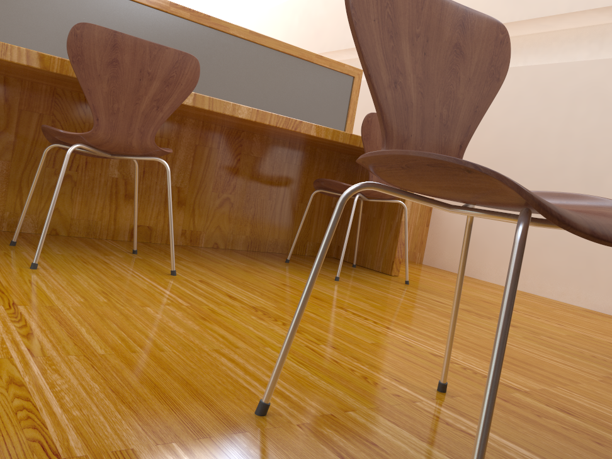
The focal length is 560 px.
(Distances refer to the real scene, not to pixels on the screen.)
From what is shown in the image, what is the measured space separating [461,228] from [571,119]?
0.84 metres

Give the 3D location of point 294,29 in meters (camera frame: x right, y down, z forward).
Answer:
(-0.10, -1.77, 4.93)

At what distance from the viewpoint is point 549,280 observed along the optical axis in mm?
2836

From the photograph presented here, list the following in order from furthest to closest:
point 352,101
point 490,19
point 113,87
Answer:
point 352,101 → point 113,87 → point 490,19

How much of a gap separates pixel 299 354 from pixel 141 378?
0.36 meters

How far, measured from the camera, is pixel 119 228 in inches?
91.3

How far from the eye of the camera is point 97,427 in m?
0.70

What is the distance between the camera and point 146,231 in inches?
94.0

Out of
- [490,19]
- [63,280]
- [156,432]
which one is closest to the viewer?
[156,432]

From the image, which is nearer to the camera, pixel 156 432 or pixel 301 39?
pixel 156 432

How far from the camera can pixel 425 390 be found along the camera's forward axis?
106 centimetres

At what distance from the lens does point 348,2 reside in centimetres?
77

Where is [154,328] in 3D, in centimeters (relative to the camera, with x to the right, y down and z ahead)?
(-31, 21, 116)

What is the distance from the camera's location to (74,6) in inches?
83.9

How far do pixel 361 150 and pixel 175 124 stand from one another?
0.84 metres

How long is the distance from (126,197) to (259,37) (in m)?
0.97

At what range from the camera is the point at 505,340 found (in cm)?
56

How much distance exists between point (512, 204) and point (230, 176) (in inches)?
79.2

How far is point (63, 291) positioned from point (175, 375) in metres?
0.56

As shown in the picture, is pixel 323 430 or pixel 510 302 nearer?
pixel 510 302

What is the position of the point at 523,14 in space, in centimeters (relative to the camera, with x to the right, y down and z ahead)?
(121, -119, 309)

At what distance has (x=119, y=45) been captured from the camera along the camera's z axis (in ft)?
5.13

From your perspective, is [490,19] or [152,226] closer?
[490,19]
